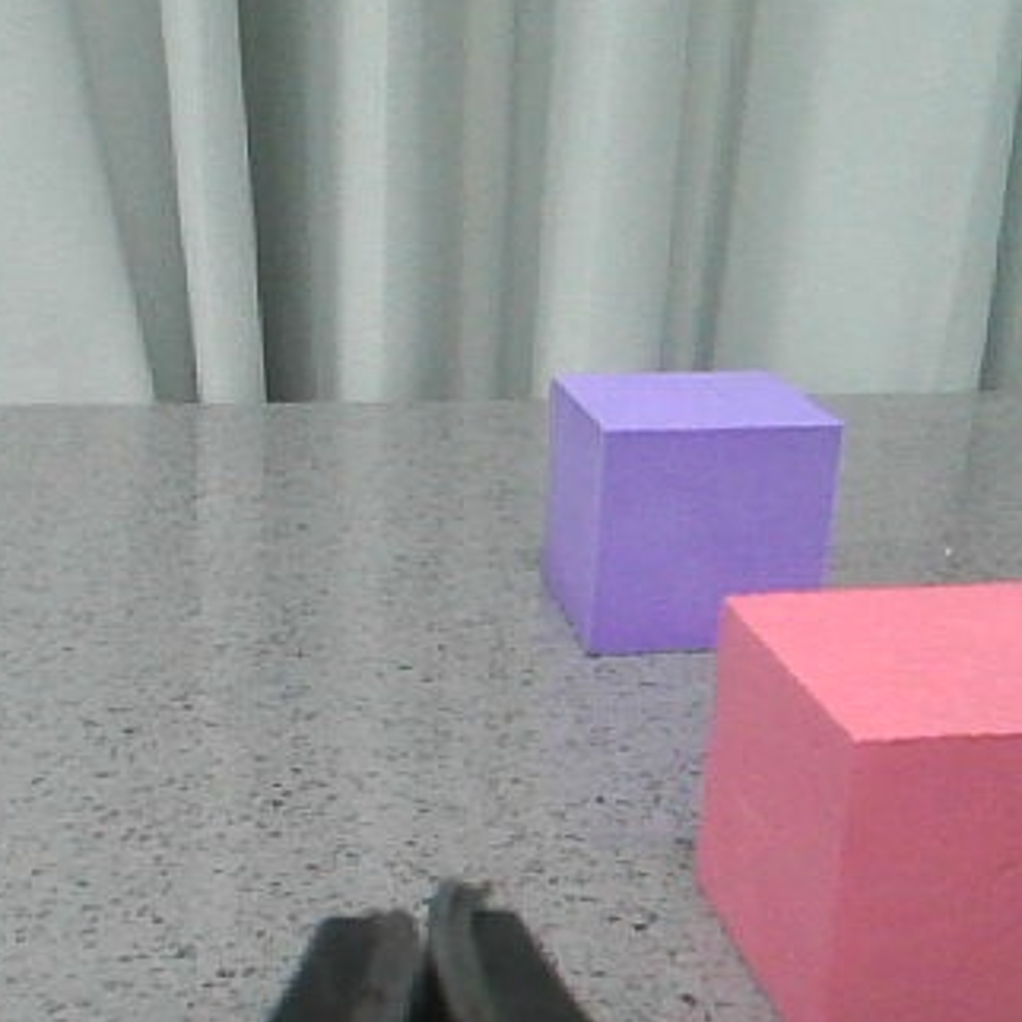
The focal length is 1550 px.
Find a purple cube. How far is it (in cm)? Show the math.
Pixel: (693, 499)
Opposite edges: (547, 514), (833, 514)
Size in pixels = 833 - 547 = 286 px
True size ≈ 7.8 cm
Distance = focal length × true size / size in pixels = 1550 × 7.8 / 286 = 42.3 cm
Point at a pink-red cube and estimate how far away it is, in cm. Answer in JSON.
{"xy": [953, 814], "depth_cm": 23.1}
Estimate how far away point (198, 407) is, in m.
0.63
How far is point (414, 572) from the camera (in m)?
0.46
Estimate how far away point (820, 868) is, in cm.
23.9
